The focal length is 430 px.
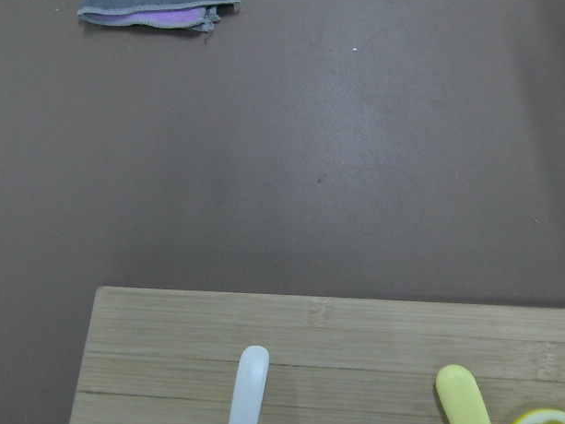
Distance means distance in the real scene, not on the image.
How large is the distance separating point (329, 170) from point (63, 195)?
19.9cm

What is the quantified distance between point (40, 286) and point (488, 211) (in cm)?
31.7

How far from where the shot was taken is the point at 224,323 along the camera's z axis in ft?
0.864

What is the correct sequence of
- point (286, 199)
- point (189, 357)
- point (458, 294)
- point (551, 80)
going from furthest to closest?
point (551, 80), point (286, 199), point (458, 294), point (189, 357)

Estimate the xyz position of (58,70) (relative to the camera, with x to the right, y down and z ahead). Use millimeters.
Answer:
(-188, -119, 357)

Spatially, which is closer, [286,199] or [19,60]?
[286,199]

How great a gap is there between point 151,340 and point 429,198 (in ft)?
0.690

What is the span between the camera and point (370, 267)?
0.290 m

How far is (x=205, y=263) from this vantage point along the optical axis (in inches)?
11.60

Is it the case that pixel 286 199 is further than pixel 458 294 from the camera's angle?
Yes

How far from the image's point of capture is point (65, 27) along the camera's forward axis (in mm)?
373

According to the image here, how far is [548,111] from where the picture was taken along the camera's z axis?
12.86 inches

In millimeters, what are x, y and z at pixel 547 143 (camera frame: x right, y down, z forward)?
(196, -51, 318)

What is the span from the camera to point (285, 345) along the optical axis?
25.8cm

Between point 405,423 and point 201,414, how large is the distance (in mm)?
116

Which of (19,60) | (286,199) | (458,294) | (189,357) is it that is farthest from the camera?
(19,60)

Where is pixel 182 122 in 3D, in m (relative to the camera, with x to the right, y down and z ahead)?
(-0.079, -0.071, 0.335)

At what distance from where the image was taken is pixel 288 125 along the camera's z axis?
331 millimetres

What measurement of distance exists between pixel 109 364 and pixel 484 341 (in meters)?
0.226

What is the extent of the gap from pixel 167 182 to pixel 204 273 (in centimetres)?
7.6

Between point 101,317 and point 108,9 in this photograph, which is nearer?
point 101,317

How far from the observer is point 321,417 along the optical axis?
0.797 ft

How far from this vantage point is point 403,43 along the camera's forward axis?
1.161 feet
